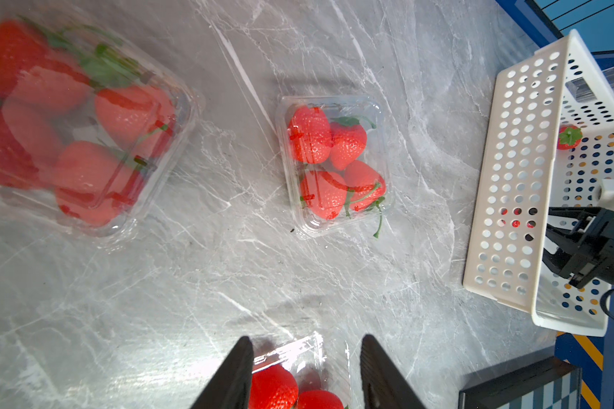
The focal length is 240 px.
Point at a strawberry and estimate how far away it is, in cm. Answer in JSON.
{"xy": [309, 126], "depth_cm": 18.6}
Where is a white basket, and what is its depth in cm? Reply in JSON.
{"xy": [532, 174], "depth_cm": 30.0}
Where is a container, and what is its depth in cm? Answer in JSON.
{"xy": [336, 169], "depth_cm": 19.8}
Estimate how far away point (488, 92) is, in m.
0.36
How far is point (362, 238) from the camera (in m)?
0.26
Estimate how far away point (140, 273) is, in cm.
16.9
